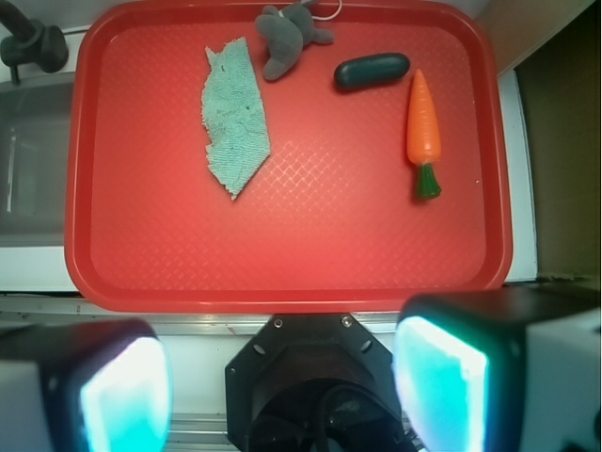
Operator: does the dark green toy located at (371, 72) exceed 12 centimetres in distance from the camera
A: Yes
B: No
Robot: A: Yes
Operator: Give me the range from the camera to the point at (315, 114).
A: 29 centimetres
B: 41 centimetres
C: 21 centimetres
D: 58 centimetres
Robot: A: 29 centimetres
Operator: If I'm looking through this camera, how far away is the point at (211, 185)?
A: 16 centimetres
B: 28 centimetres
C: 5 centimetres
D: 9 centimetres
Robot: B: 28 centimetres
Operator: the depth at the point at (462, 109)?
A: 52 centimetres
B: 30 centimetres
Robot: B: 30 centimetres
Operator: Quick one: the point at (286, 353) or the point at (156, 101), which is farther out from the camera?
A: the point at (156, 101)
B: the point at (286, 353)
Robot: A: the point at (156, 101)
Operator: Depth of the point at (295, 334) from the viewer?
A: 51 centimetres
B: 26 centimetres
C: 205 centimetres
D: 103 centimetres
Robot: B: 26 centimetres
